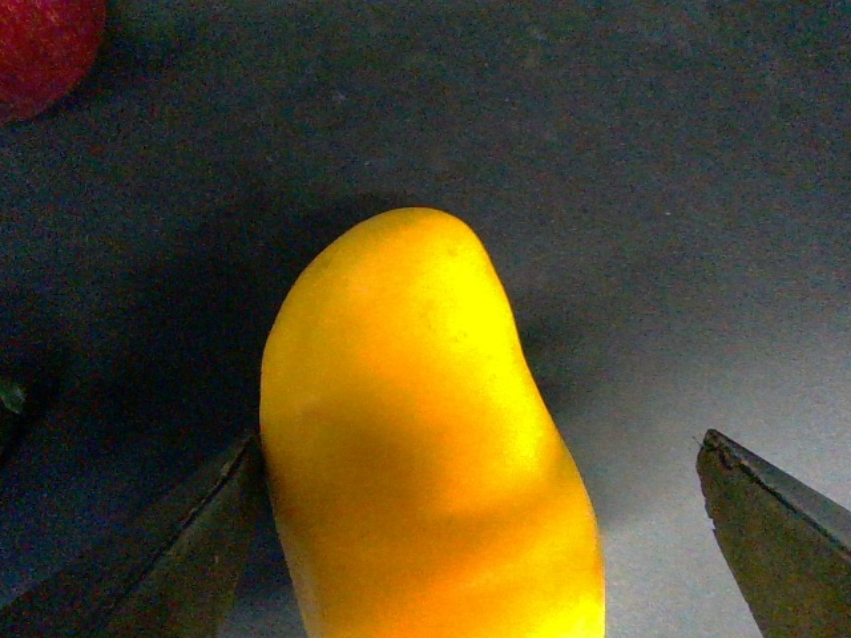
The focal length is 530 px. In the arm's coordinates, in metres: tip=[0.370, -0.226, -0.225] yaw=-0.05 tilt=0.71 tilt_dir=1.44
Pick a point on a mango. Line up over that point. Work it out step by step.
Mango: pixel (411, 439)
Going straight down, the gripper lands at: (467, 444)
Gap right in the picture ≈ -0.012 m
Gap up in the picture ≈ 0.001 m
Picture right, in the arm's axes = (cos(yaw), sin(yaw)) = (cos(-0.05), sin(-0.05)) = (0.999, -0.050)
Picture up, in the arm's axes = (-sin(yaw), cos(yaw)) = (0.050, 0.999)
Move = gap right × picture right + gap up × picture up = -0.012 × (0.999, -0.050) + 0.001 × (0.050, 0.999) = (-0.012, 0.002) m
Goal = tip + move = (0.370, -0.226) + (-0.012, 0.002) = (0.358, -0.224) m
Length of the move = √((-0.012)² + 0.002²) = 0.012 m
Lined up before moving (within 0.02 m)? 0.012 < 0.02, so yes
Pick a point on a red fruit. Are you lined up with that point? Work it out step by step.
Red fruit: pixel (39, 39)
Going straight down, the gripper lands at: (467, 444)
Gap right in the picture ≈ -0.099 m
Gap up in the picture ≈ 0.091 m
Picture right, in the arm's axes = (cos(yaw), sin(yaw)) = (cos(-0.05), sin(-0.05)) = (0.999, -0.050)
Picture up, in the arm's axes = (-sin(yaw), cos(yaw)) = (0.050, 0.999)
Move = gap right × picture right + gap up × picture up = -0.099 × (0.999, -0.050) + 0.091 × (0.050, 0.999) = (-0.094, 0.096) m
Goal = tip + move = (0.370, -0.226) + (-0.094, 0.096) = (0.276, -0.130) m
Length of the move = √((-0.094)² + 0.096²) = 0.134 m
Lined up (within 0.02 m)? 0.134 ≥ 0.02, so no
